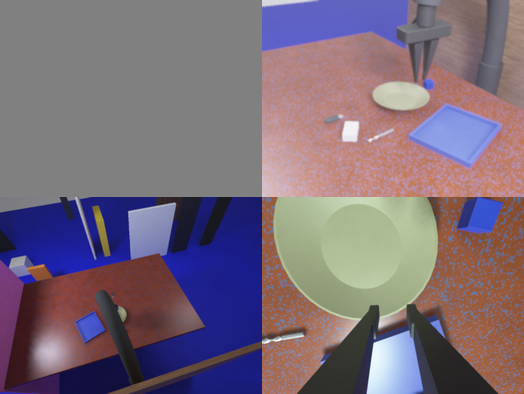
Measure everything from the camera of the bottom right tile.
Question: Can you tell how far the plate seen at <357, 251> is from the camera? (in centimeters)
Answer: 16.3 centimeters

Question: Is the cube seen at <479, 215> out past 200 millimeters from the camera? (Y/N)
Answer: N

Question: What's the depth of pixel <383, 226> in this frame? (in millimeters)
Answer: 153 millimeters

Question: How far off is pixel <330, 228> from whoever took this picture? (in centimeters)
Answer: 15.3 centimeters

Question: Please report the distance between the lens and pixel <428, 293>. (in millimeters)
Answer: 190 millimeters

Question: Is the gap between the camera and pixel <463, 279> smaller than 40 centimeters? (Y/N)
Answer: Y

